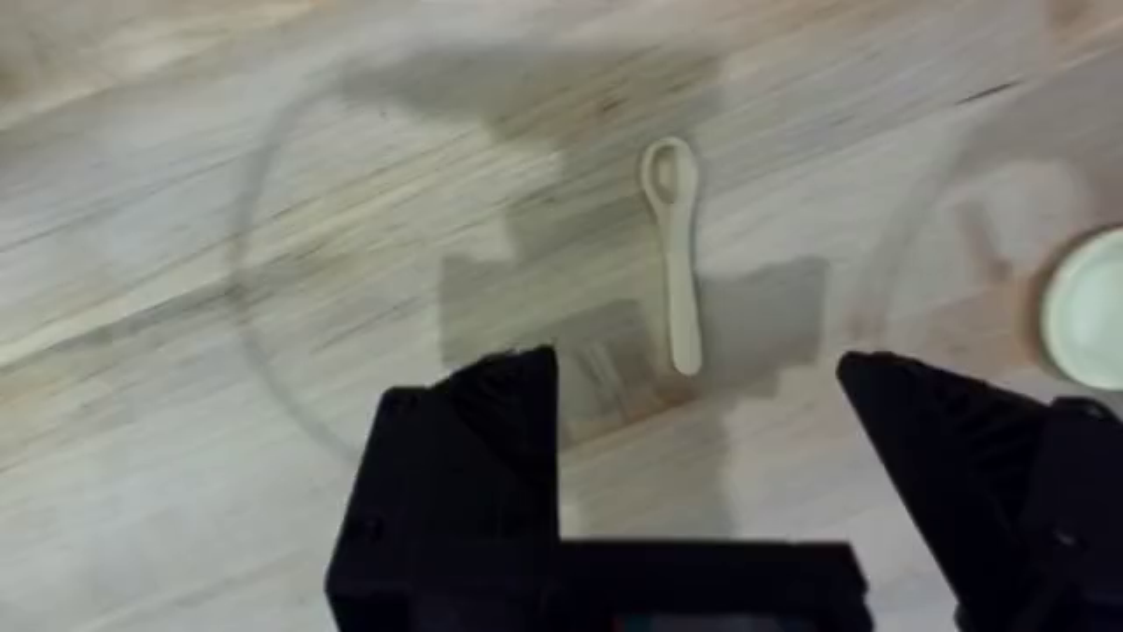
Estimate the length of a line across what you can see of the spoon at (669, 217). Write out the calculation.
Actual span: about 10.7 cm
Edge pixels: (668, 137), (673, 365)
Span in pixels = sqrt((673 - 668)^2 + (365 - 137)^2) = 228 px
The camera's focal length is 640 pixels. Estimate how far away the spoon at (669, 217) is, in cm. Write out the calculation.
Depth = focal length * actual span / span in pixels = 640 * 10.7 / 228 = 30.0 cm
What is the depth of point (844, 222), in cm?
30.3
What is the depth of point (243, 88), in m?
0.277
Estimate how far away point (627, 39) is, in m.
0.282
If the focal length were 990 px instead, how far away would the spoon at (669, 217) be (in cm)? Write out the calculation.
Depth = focal length * actual span / span in pixels = 990 * 10.7 / 228 = 46.5 cm
